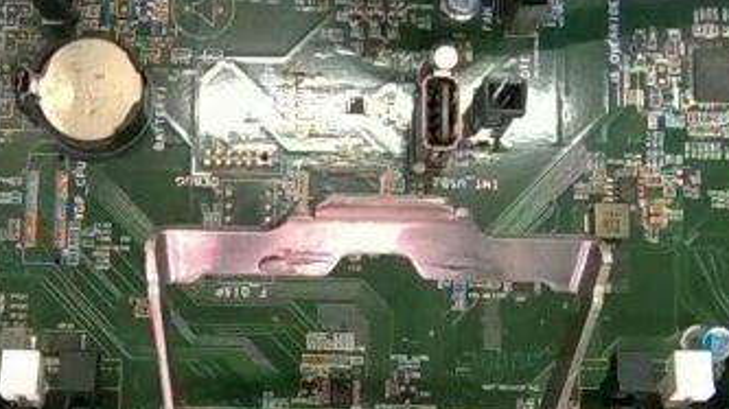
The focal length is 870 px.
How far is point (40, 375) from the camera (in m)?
0.15
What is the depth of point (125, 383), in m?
0.16
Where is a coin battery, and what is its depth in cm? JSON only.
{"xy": [84, 84], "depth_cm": 16.2}
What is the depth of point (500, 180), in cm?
16.8
